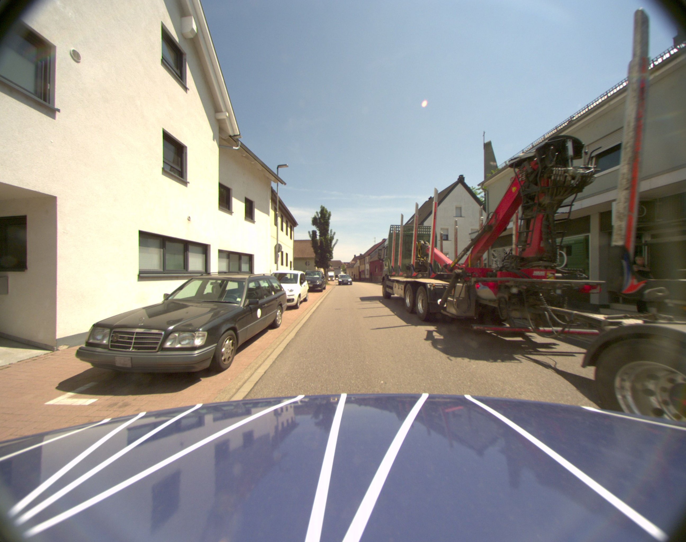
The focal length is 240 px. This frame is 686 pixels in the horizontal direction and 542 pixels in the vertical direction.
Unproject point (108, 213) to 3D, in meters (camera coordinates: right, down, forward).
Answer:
(-4.95, -1.26, 5.05)

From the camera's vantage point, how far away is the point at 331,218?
30.3 metres

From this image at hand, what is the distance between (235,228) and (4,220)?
7.31 meters

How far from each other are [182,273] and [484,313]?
8342 millimetres

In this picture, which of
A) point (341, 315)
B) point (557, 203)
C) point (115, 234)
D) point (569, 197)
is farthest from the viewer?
point (341, 315)

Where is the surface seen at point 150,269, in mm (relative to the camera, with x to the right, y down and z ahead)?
(-5104, -126, 6329)

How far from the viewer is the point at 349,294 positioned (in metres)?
16.7

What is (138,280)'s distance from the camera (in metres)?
5.97

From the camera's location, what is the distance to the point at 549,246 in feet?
13.9

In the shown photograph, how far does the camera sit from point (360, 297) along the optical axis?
49.8 ft

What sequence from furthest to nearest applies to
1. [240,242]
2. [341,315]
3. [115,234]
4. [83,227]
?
[240,242], [341,315], [115,234], [83,227]

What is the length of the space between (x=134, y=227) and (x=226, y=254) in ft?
17.2

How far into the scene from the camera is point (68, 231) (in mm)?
4347

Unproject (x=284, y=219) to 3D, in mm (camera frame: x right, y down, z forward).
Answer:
(-4893, -4453, 19839)

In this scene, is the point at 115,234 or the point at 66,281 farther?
the point at 115,234

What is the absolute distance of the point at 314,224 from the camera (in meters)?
30.2

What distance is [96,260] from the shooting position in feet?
15.8

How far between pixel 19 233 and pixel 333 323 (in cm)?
707

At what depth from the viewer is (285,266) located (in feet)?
65.4

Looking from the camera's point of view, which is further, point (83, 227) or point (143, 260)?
point (143, 260)

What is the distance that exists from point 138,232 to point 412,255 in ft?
33.0

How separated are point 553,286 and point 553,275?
1.34 feet

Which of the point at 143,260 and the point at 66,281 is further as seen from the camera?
the point at 143,260
